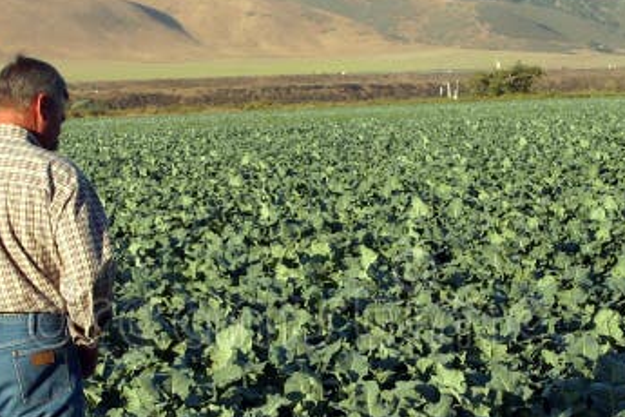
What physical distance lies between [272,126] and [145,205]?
79.0 ft

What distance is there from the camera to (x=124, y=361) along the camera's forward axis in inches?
310

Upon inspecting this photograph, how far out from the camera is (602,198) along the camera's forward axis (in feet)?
52.4

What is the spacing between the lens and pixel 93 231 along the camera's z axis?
4237 mm

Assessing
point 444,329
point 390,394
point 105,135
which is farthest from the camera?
point 105,135

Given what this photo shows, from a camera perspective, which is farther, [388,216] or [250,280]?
[388,216]

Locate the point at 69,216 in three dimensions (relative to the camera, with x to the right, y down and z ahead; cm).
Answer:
(-77, 3, 421)

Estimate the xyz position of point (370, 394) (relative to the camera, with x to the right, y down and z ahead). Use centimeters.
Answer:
(29, 92, 654)

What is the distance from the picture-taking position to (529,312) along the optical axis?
340 inches

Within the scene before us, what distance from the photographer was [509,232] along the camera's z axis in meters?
13.3

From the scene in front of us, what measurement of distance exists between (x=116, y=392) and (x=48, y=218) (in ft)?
12.3

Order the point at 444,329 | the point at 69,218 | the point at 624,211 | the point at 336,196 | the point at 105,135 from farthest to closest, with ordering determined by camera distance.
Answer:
the point at 105,135 → the point at 336,196 → the point at 624,211 → the point at 444,329 → the point at 69,218

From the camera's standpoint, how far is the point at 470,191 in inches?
727

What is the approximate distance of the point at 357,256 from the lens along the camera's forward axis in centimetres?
1303

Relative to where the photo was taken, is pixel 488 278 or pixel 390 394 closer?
pixel 390 394

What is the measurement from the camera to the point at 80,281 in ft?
13.7

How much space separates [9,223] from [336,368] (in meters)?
3.35

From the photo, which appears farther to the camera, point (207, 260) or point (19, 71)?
point (207, 260)

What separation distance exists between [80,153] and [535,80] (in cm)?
5282

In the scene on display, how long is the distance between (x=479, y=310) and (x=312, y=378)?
2526mm

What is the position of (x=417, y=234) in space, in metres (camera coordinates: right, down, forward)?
(1.09, 0.28, 13.88)

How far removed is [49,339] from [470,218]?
1115 cm

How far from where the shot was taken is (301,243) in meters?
13.5
